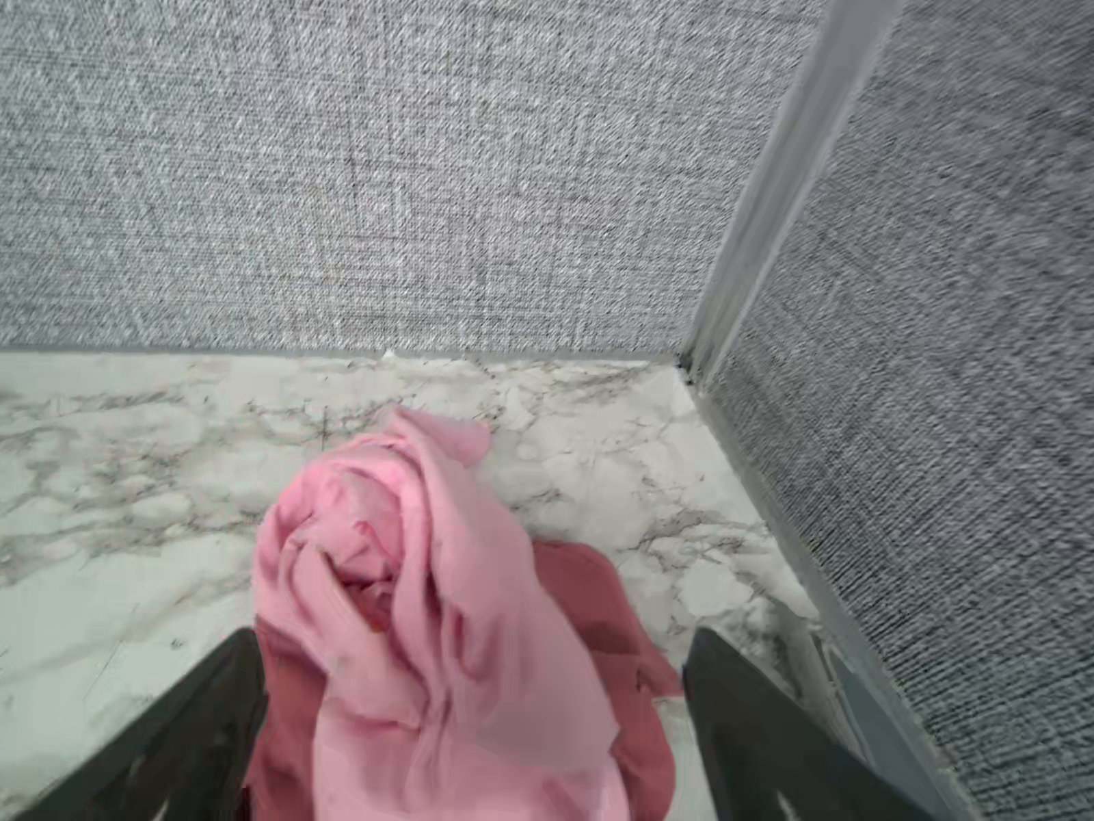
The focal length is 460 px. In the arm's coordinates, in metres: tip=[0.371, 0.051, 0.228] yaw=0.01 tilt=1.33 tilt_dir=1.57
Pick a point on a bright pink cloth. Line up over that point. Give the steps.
Bright pink cloth: pixel (452, 711)
Spot straight below the gripper: (456, 792)
Gap right in the image ≈ -0.002 m
Gap up in the image ≈ 0.022 m
Image right, in the arm's axes = (cos(yaw), sin(yaw)) = (cos(0.01), sin(0.01)) = (1.000, 0.010)
Image up, in the arm's axes = (-sin(yaw), cos(yaw)) = (-0.010, 1.000)
Move = gap right · image right + gap up · image up = -0.002 · (1.000, 0.010) + 0.022 · (-0.010, 1.000) = (-0.002, 0.022) m
New position = tip + move = (0.371, 0.051) + (-0.002, 0.022) = (0.369, 0.073) m
Length of the move = √((-0.002)² + 0.022²) = 0.022 m
Lined up before the move (within 0.02 m)? 0.022 ≥ 0.02, so no
